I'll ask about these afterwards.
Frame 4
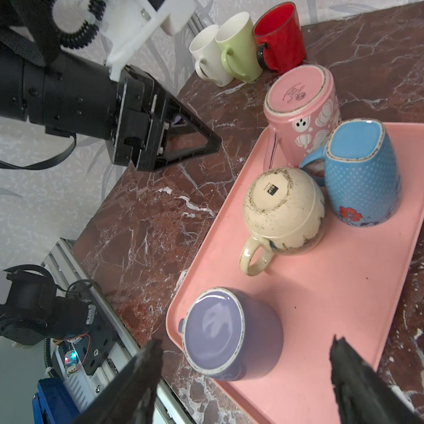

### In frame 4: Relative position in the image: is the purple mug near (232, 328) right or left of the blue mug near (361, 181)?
Left.

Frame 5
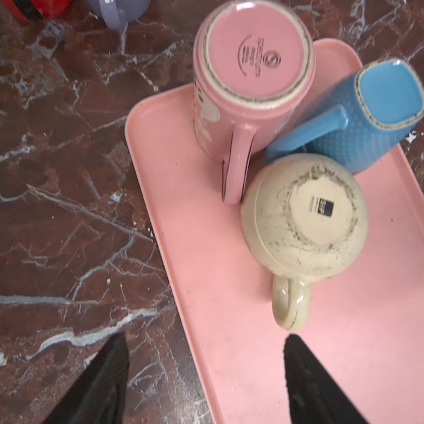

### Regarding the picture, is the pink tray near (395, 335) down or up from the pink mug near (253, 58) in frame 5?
Down.

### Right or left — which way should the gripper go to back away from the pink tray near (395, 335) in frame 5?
Left.

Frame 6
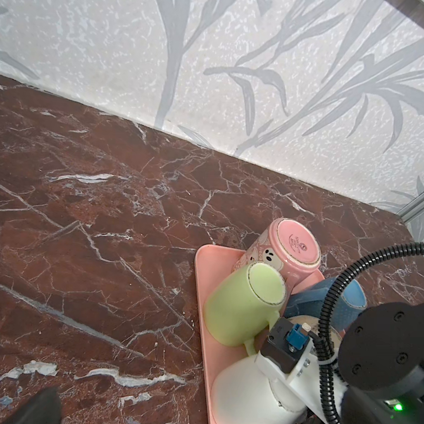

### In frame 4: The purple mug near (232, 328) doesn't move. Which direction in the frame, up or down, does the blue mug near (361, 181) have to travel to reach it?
Down.

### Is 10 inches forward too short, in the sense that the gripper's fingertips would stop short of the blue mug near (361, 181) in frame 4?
Nope.

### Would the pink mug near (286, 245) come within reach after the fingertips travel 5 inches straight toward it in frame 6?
Nope.

